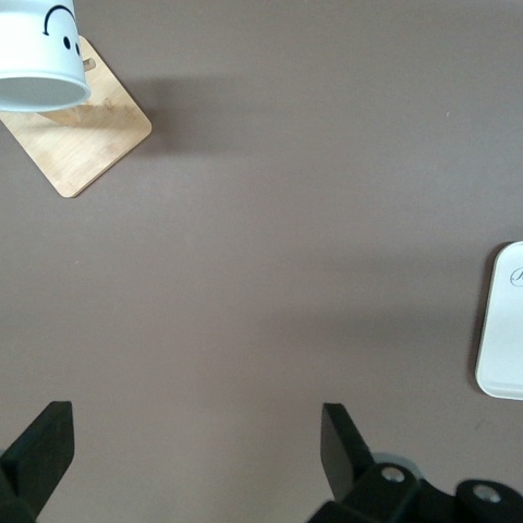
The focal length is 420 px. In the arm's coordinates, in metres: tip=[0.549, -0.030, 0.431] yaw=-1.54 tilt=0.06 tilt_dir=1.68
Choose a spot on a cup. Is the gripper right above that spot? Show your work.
Cup: pixel (15, 51)
Going straight down, the gripper lands at: (233, 281)
Error right in the image ≈ -0.134 m
Error up in the image ≈ 0.199 m
Image right, in the arm's axes = (cos(yaw), sin(yaw)) = (cos(-1.54), sin(-1.54)) = (0.031, -1.000)
Image up, in the arm's axes = (-sin(yaw), cos(yaw)) = (1.000, 0.031)
Move = error right * image right + error up * image up = -0.134 * (0.031, -1.000) + 0.199 * (1.000, 0.031) = (0.195, 0.140) m
Goal = tip + move = (0.549, -0.030) + (0.195, 0.140) = (0.744, 0.110) m
Length of the move = sqrt(0.195^2 + 0.140^2) = 0.240 m
Lined up (within 0.02 m)? 0.240 >= 0.02, so no
